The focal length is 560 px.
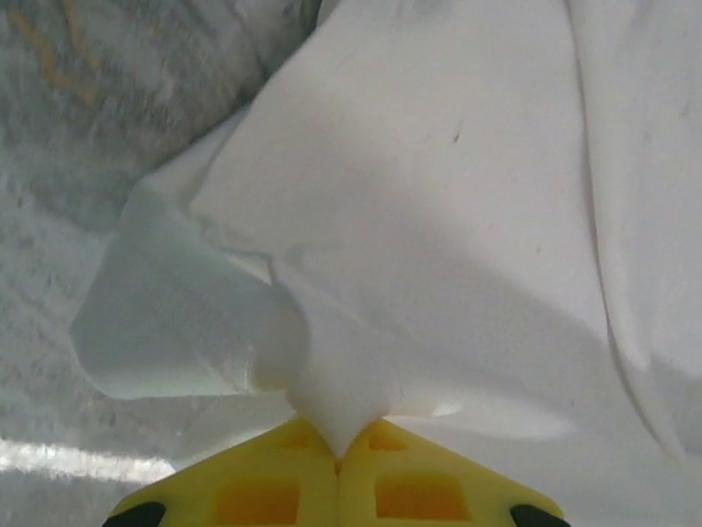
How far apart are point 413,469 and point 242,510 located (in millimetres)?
23

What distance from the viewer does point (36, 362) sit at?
162mm

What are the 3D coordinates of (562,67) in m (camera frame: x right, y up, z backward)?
(0.091, 0.084, -0.237)

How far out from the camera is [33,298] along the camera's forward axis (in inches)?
6.21

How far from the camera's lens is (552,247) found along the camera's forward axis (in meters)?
0.272

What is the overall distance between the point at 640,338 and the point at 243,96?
0.269 m

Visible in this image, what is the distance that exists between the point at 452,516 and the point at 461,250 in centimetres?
18.2

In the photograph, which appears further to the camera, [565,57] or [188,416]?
[565,57]

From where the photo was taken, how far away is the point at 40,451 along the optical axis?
169 millimetres

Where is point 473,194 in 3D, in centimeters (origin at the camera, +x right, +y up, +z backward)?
(5.2, 3.0, -23.8)

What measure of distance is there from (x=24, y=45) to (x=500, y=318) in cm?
22.1

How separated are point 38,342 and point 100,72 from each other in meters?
0.081

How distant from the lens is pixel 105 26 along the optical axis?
15.0 centimetres

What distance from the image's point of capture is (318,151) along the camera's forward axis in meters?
0.195

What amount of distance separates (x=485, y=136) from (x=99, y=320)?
0.163 m

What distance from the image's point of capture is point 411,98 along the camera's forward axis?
0.206 m

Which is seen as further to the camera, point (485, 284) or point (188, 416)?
point (485, 284)

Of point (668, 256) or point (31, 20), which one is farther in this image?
point (668, 256)

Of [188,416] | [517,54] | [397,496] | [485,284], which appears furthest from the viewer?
[485,284]

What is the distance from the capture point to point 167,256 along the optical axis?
0.162 meters

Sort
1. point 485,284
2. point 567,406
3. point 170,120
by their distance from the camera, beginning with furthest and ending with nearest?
point 567,406 → point 485,284 → point 170,120

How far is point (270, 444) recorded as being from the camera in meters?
0.080

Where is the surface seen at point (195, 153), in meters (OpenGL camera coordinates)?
(-0.049, 0.035, -0.173)
